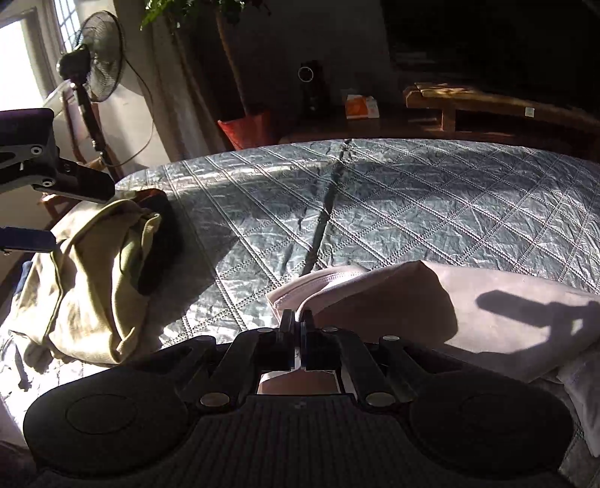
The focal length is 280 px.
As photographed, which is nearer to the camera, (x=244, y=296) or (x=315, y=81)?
(x=244, y=296)

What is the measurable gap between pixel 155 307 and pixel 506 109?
3.505 ft

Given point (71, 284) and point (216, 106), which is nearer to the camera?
point (71, 284)

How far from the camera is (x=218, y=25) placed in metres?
0.739

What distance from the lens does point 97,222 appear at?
1.000 ft

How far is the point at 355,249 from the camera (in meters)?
0.287

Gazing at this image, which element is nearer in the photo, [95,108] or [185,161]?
[185,161]

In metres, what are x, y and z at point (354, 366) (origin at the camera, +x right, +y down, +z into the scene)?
(0.015, 0.031, 0.071)

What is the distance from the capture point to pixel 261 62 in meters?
0.920

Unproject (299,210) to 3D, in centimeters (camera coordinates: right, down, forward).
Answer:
(0.1, -5.4, 36.0)

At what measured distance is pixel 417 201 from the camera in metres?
0.327

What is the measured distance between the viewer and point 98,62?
71.2 centimetres

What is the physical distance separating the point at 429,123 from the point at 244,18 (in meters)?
0.784

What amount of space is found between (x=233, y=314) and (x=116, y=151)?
4.467ft

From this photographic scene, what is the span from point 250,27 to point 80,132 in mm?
1133

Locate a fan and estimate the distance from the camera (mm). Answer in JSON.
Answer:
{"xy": [96, 79], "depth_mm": 760}

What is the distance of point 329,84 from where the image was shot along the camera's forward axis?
3.233 ft

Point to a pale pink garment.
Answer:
[394,300]

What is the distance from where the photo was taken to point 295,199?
383 mm
